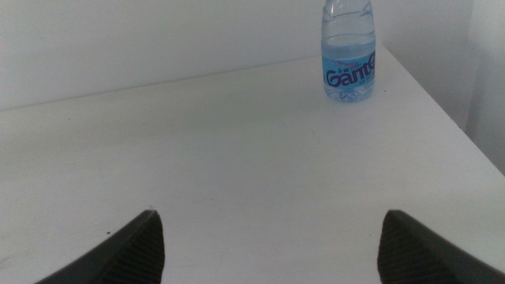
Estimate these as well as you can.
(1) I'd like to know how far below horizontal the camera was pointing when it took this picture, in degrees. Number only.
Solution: 34
